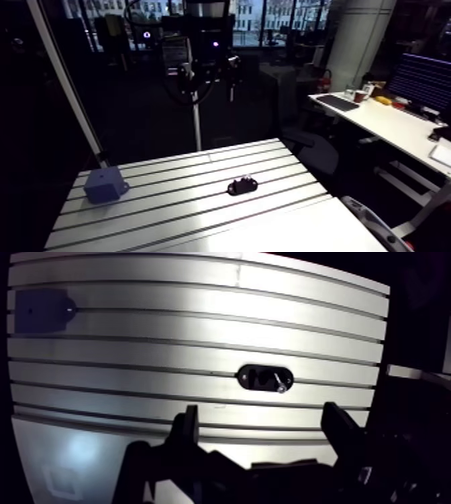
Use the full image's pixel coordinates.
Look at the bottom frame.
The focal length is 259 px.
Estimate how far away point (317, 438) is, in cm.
50.5
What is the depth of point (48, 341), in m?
0.42
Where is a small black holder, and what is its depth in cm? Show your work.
Pixel: (265, 377)
Opposite edges: (235, 375), (293, 381)
Size in the image = sqrt((293 - 235)^2 + (381 - 375)^2) = 58 px
Real size: about 10.7 cm
Distance from the camera = focal length * real size / size in the image = 259 * 10.7 / 58 = 47.8 cm
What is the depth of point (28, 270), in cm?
37.5
